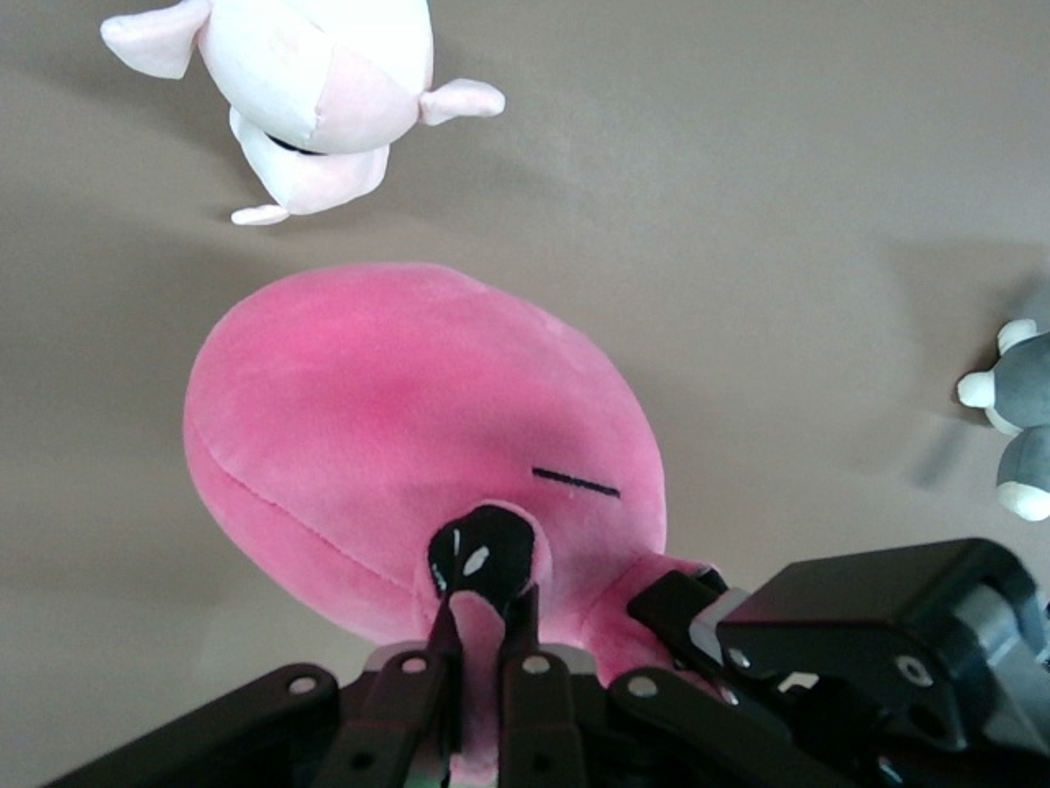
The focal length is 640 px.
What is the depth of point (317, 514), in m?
0.19
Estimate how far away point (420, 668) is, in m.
0.12
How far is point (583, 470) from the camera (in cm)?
18.7
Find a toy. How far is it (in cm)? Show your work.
Location: (381, 409)
Edges: (321, 611), (597, 349)
Span in pixels = √((597 - 321)² + (611 - 349)²) = 381 px
Physical span ≈ 12.4 cm
Distance from the camera = focal length × physical span / span in pixels = 640 × 12.4 / 381 = 20.8 cm
